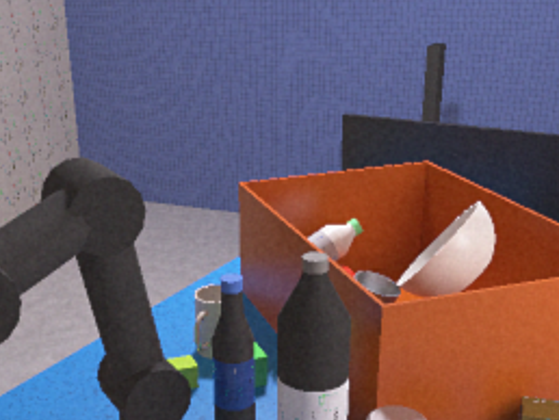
- From where the camera sits, does the point at <384, 224> lie nearer than the bottle at <232, 362>? Yes or no?
- No.
- What depth would a depth sensor at the camera report for the bowl at <453, 258>? Answer in a sentence.
- I'd estimate 1201 mm.
- The point at <321, 336> nearer to the lens than the point at <373, 405>? Yes or no?
- Yes.
- i need the depth for the point at <235, 382>
Tell me briefly.
- Roughly 1126 mm from the viewpoint.
- Work out how far the point at <505, 369> is from the camera's viewpoint. Tell me briefly.
- Looks like 1151 mm.
